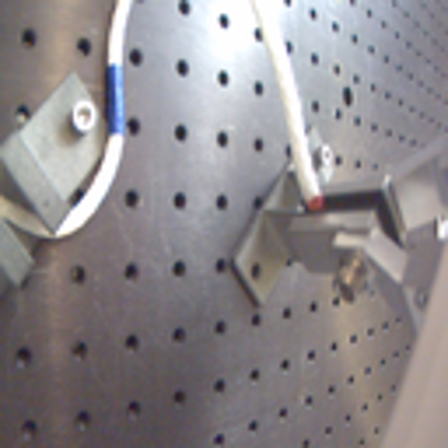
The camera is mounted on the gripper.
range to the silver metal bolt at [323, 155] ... 22.3 cm
